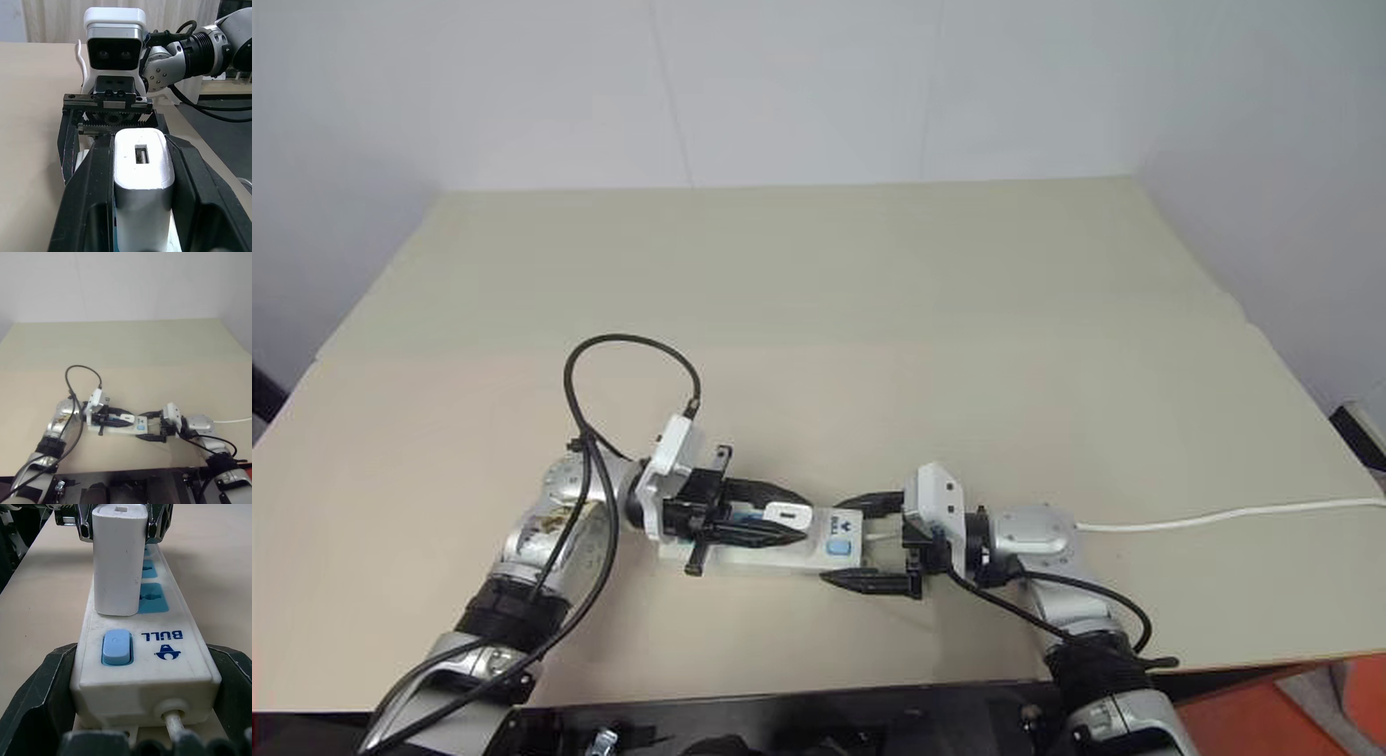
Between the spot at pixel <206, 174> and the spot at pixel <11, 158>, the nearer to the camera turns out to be the spot at pixel <206, 174>.
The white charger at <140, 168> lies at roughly 3.1 in from the camera.
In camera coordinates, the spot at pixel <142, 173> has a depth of 3.0 in.
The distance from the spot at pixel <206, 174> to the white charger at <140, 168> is 0.9 in.
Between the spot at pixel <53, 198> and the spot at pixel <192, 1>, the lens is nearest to the spot at pixel <53, 198>.
